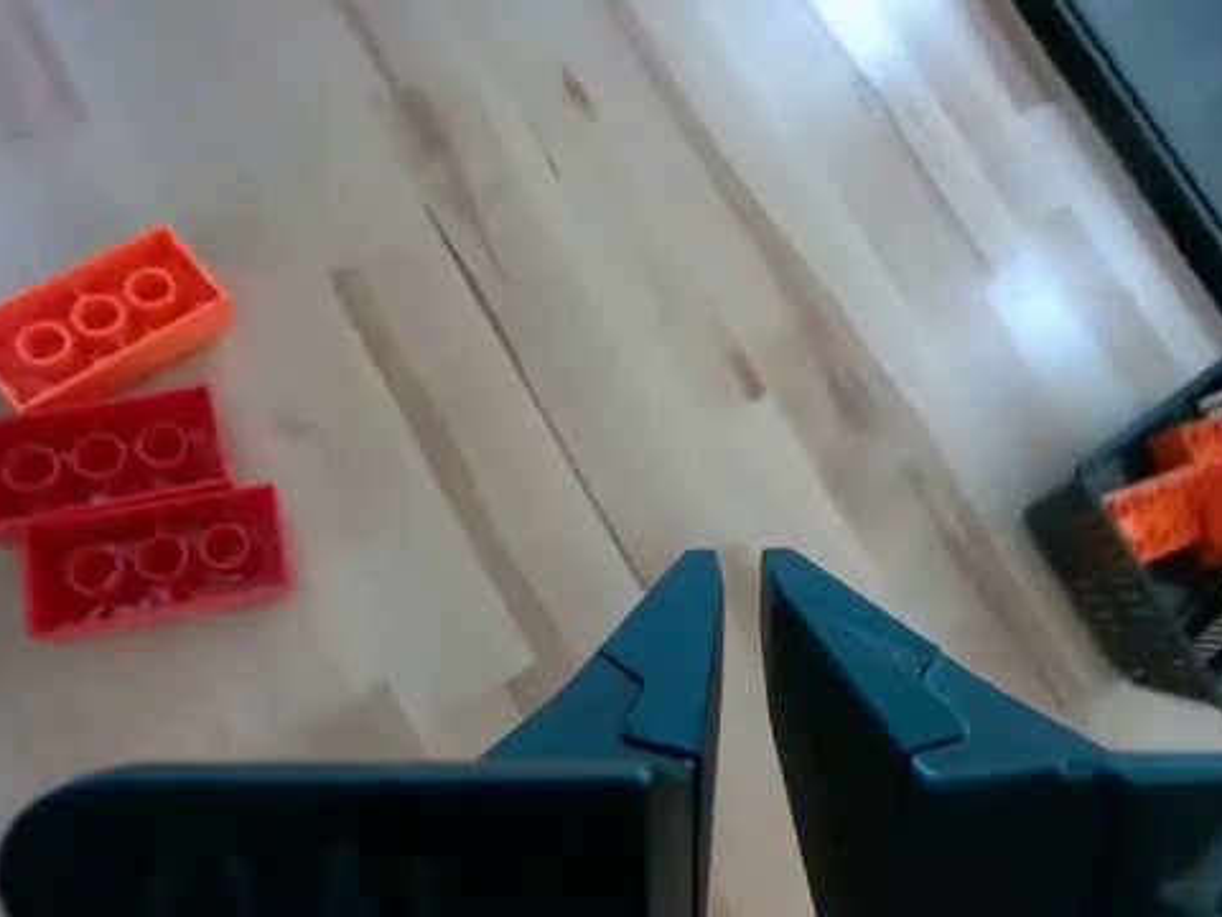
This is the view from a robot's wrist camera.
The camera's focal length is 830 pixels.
Prompt: Does the red block near (x=184, y=559) need moving right or left to be centred horizontally in the frame?
Response: right

Prompt: Check this for me: is the red block near (x=184, y=559) wider than 2cm?
Response: yep

